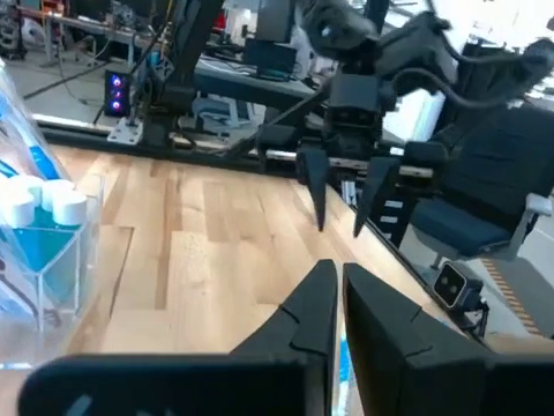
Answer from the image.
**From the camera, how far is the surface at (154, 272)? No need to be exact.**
16 inches

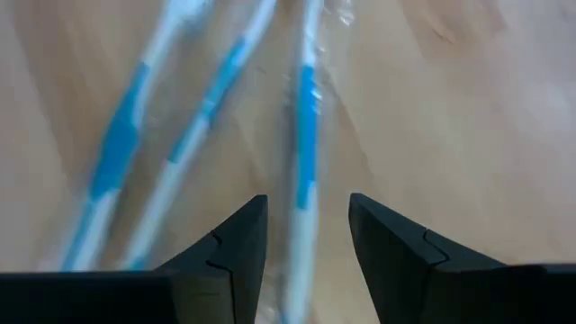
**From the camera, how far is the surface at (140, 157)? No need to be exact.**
5 inches

